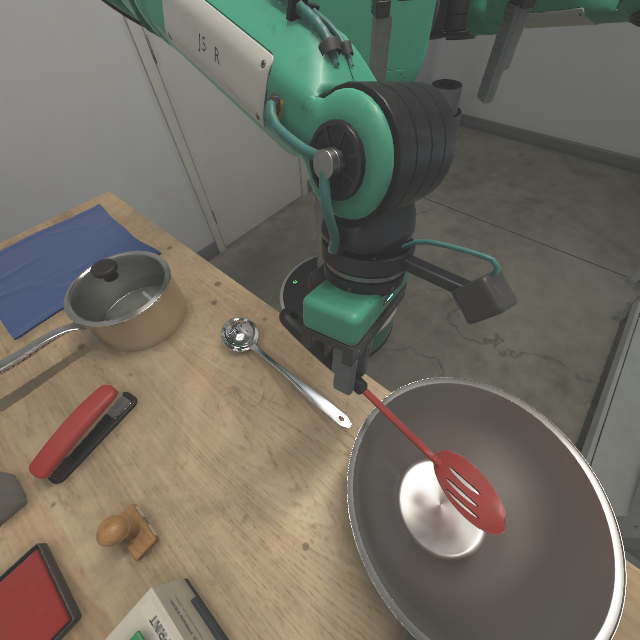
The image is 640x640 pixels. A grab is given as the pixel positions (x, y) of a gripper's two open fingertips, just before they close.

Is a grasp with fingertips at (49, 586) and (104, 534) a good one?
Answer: No

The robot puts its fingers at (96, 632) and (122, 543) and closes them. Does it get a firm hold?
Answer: No

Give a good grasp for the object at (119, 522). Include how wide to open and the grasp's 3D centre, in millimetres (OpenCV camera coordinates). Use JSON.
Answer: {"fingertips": [[96, 556], [143, 506]], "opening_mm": 64, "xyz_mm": [-242, 255, 365]}

